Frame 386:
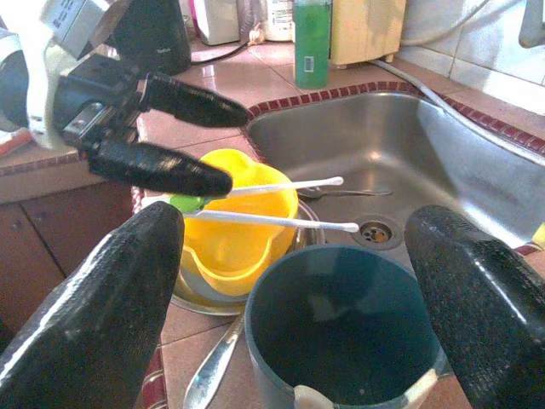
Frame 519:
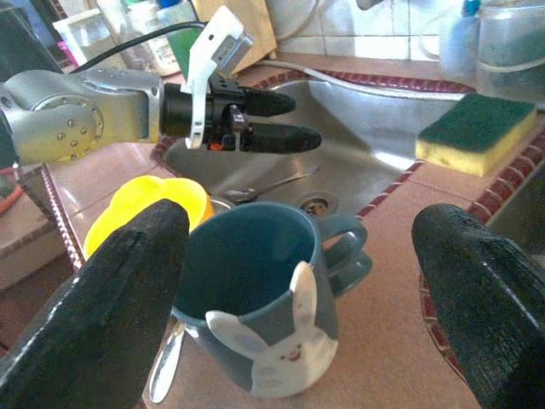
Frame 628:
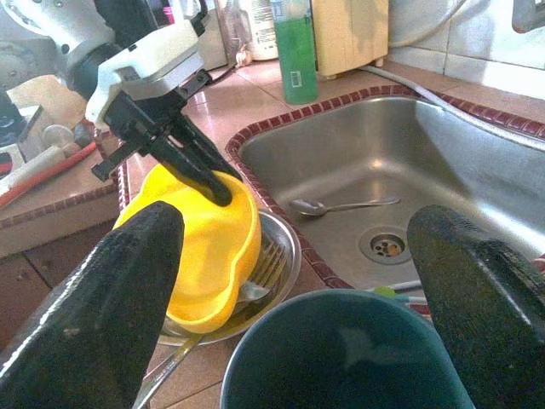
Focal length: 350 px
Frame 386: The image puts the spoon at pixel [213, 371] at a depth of 19 cm.
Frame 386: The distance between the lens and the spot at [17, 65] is 19 cm.
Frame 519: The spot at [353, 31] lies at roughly 61 cm from the camera.
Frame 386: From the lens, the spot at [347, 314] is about 20 cm away.
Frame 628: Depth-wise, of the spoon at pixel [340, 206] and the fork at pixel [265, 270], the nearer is the fork.
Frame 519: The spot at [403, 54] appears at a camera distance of 56 cm.
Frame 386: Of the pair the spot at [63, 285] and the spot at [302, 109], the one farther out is the spot at [302, 109].
